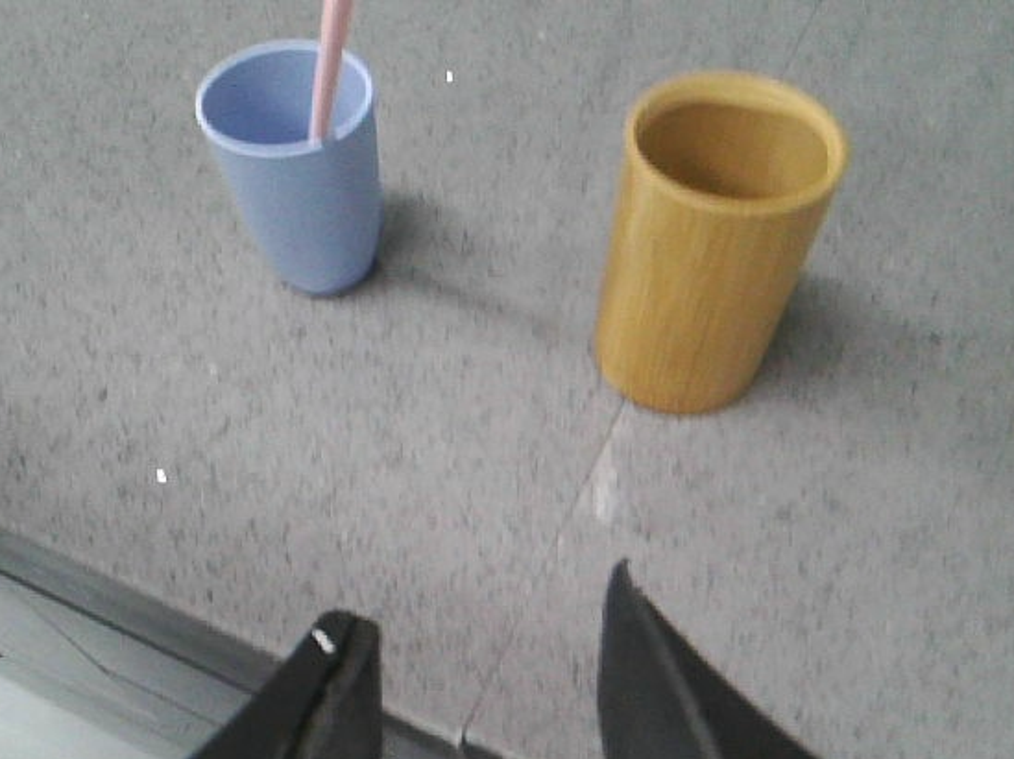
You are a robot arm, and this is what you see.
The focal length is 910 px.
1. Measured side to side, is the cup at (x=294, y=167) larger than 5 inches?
No
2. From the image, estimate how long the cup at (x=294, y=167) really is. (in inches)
It measures roughly 4.6 inches.
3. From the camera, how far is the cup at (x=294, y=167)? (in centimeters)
38.8 centimeters, roughly.
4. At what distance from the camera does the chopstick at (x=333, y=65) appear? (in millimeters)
343 millimeters from the camera.
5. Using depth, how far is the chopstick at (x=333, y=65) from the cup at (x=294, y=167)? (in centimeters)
Close to 5.6 centimeters.
